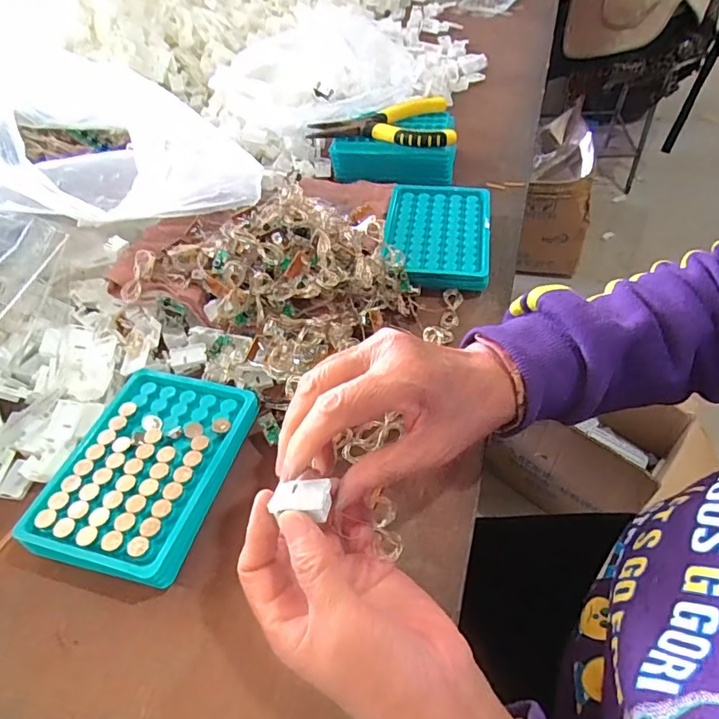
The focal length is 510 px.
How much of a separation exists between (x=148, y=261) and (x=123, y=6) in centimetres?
51.4

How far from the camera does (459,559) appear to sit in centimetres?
29.1

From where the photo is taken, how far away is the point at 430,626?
0.239 metres

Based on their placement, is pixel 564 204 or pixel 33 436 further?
pixel 564 204

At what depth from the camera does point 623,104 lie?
1.945 metres

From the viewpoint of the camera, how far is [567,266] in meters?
1.512

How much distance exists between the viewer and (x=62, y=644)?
28.1 centimetres

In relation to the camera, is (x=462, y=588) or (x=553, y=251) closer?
(x=462, y=588)

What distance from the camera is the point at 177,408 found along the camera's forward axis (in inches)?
13.99

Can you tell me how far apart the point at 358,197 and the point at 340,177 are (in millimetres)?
56

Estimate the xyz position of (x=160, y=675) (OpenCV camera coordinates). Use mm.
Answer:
(-103, 164, 267)

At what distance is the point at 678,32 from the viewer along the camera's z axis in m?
1.484

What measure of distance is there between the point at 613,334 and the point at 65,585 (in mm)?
349

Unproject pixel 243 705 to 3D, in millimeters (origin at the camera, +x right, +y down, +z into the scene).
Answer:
(-57, 172, 253)

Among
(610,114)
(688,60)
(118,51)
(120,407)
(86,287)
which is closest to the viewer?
(120,407)

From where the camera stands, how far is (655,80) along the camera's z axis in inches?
63.49

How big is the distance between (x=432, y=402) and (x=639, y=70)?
1793 millimetres

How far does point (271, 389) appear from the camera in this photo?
0.384 metres

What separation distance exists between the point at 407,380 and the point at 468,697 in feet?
0.468

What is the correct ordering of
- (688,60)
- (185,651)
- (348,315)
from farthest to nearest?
1. (688,60)
2. (348,315)
3. (185,651)

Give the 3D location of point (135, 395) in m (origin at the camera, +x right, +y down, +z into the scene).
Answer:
(-0.156, 0.026, 0.365)

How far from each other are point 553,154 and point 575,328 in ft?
4.782

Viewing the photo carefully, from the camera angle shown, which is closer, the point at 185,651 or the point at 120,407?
the point at 185,651
